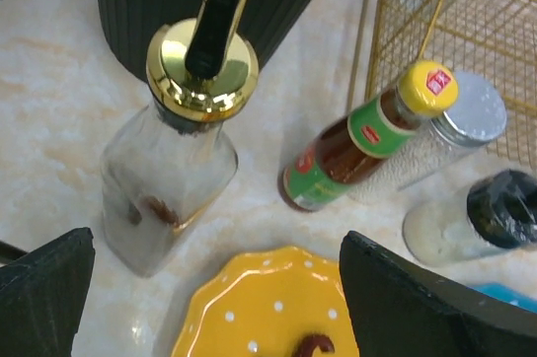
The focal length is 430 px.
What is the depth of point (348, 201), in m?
0.427
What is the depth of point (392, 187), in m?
0.385
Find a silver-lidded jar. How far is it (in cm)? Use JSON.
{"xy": [471, 124], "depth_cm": 29.5}
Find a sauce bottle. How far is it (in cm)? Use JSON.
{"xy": [351, 147], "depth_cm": 30.0}
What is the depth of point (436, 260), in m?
0.404
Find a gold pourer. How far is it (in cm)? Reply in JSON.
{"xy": [200, 57], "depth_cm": 11.3}
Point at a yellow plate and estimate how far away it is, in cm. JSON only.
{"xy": [270, 300], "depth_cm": 36.8}
